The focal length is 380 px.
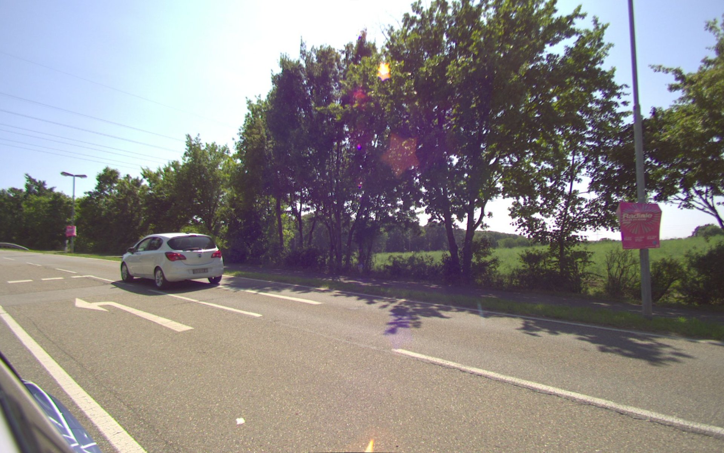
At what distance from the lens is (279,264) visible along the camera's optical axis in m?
20.8

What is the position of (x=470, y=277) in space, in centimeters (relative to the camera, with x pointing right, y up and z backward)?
(422, -187, -1388)

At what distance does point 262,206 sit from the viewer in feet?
73.7

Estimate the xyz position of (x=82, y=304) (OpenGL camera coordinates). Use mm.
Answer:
(-5854, -1647, -8032)

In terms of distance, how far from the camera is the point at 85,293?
31.5ft

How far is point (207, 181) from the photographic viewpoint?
29.0 metres

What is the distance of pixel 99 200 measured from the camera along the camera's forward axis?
42875 mm

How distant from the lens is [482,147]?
12103 millimetres

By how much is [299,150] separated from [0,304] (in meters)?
10.7

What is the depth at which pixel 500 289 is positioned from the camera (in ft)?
40.4

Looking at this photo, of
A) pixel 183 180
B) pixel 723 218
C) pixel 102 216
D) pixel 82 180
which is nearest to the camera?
pixel 723 218

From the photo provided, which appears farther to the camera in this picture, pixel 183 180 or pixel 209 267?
pixel 183 180

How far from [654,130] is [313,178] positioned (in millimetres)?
12401

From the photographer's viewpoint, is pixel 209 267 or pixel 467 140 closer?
pixel 209 267

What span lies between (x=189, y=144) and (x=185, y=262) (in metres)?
23.7

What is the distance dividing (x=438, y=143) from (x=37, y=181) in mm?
73768

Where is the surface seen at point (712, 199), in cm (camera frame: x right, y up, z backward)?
(1039, 74, -1098)

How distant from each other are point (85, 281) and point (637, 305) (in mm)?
16265

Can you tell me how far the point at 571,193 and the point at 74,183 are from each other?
34.9 m

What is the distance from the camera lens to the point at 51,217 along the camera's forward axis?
5005cm

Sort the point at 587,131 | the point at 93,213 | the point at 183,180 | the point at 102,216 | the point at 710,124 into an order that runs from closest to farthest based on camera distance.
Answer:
the point at 710,124 < the point at 587,131 < the point at 183,180 < the point at 102,216 < the point at 93,213

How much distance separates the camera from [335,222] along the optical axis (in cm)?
2066

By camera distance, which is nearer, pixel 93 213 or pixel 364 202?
pixel 364 202
